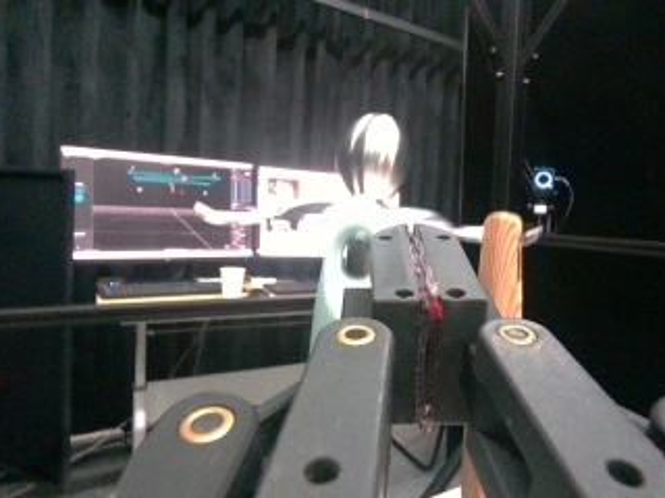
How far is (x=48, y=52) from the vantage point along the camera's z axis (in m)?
1.746

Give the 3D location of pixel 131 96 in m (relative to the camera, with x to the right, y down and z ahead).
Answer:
(-0.799, -0.612, 1.871)

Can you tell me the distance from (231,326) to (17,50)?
4.216 ft

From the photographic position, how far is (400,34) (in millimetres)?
2389

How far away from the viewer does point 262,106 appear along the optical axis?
6.879 ft

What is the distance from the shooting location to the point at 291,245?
1.748 metres

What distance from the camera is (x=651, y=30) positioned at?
3.723ft

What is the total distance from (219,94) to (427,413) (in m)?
2.112

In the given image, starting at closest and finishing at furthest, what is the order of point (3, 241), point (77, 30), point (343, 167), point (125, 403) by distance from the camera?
point (343, 167) → point (3, 241) → point (77, 30) → point (125, 403)

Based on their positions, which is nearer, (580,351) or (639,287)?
(639,287)

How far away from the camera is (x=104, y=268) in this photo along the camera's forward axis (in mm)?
1652

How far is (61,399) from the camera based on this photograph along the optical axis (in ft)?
4.760

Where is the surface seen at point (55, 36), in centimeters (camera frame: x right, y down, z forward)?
(-102.4, -79.1, 175.0)

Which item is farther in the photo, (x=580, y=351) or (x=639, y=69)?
(x=580, y=351)

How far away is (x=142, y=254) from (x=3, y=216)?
44.9 centimetres

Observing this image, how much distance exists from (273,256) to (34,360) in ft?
2.703

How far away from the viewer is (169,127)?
1.924 meters
